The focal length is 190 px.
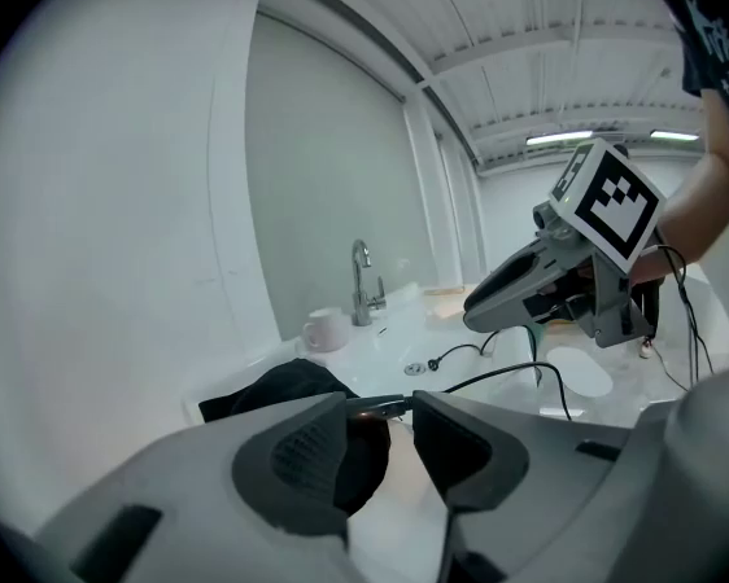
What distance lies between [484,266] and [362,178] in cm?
288.5

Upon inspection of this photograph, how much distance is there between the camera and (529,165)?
2.948 metres

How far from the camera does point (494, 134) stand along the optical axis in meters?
2.387

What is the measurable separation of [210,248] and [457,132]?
3.697m

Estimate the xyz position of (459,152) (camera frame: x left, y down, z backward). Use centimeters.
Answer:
(-152.7, -231.0, -262.4)

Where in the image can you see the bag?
(282, 386)

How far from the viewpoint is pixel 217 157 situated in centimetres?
34.9

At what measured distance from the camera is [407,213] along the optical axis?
1.399 meters

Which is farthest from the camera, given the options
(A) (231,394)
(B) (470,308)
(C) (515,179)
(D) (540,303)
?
(C) (515,179)

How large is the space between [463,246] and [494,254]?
1923 millimetres

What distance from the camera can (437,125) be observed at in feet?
6.801

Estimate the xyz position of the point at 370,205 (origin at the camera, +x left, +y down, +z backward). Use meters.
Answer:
(-0.029, -0.474, -1.026)

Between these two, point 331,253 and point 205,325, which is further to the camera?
point 331,253

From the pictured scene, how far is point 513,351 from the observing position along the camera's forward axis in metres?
0.291

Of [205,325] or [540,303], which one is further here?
[205,325]

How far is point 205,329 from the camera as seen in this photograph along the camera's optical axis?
33.7 cm

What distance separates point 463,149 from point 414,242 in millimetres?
3003

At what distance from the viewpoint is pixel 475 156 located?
3.104m
